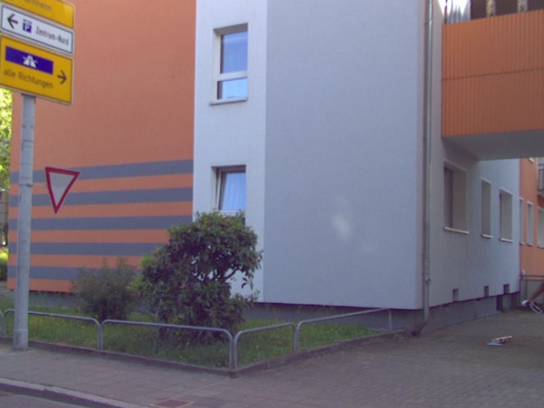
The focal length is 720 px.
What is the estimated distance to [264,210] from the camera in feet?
46.1

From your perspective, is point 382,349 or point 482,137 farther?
point 482,137

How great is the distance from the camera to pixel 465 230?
637 inches

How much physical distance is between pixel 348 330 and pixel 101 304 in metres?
4.10

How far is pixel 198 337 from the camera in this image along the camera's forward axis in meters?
10.3

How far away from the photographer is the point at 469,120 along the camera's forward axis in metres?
14.1

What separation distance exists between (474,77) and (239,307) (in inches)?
272

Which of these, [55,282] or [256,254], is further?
[55,282]

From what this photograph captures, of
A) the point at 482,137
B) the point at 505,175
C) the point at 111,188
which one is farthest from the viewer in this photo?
the point at 505,175

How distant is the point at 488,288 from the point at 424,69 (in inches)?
280

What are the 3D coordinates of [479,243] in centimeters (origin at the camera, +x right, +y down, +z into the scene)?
(474, 90, 1735)

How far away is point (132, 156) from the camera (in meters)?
15.5

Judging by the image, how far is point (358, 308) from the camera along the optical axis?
43.5ft

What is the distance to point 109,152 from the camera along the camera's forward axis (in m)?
15.9

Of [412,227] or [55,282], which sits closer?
[412,227]

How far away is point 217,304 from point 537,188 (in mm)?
19235

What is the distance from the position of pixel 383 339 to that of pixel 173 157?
583 cm

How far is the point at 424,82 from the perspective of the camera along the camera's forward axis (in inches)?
524

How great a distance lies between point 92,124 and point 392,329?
8.04 meters

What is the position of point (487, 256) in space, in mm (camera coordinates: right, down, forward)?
(5186, 1249, 18241)

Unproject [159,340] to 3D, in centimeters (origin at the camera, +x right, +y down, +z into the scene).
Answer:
(-159, 186, 1003)

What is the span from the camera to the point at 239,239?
400 inches

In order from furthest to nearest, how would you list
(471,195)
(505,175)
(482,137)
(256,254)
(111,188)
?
1. (505,175)
2. (471,195)
3. (111,188)
4. (482,137)
5. (256,254)
